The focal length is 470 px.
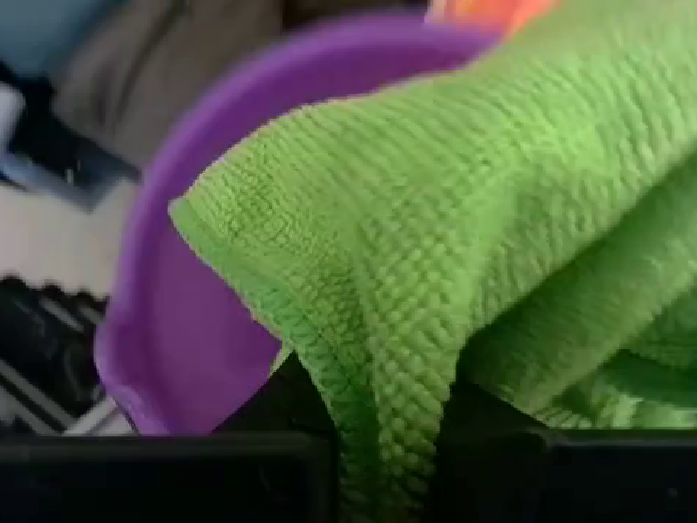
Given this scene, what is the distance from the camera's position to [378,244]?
0.078m

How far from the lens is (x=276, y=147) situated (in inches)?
3.67

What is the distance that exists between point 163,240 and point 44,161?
628mm

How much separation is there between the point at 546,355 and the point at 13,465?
91 mm

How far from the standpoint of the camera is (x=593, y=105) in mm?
89

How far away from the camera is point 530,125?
0.084m

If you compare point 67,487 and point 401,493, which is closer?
point 67,487

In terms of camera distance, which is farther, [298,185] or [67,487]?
[298,185]

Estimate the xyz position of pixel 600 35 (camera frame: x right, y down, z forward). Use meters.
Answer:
(0.050, -0.045, 0.097)

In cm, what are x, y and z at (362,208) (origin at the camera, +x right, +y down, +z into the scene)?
(0.2, -0.9, 8.2)

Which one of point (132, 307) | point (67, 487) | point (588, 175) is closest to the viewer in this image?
point (67, 487)

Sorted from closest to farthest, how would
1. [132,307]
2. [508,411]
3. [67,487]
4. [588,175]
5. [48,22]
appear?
[67,487] → [508,411] → [588,175] → [132,307] → [48,22]

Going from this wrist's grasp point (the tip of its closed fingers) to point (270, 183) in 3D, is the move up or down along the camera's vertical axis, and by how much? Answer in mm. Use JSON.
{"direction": "up", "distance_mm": 33}

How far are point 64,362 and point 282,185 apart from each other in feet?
0.958

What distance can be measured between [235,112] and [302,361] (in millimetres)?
117

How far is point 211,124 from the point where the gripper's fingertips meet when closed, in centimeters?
10.1

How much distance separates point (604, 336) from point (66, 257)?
135.2cm

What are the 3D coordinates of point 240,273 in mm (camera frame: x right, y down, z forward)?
(-20, 2, 87)

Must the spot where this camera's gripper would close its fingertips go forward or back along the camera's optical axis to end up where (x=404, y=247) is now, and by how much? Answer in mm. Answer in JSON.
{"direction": "back", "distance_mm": 33}

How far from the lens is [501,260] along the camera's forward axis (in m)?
0.085

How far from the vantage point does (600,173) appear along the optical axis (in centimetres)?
8.7

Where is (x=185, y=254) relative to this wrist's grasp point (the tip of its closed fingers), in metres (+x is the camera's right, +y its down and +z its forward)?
(-0.064, -0.020, 0.065)

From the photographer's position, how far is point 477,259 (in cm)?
7.9

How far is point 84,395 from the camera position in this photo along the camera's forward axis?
29.2 centimetres

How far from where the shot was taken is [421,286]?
7.4 centimetres

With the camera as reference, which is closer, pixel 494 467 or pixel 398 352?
pixel 494 467
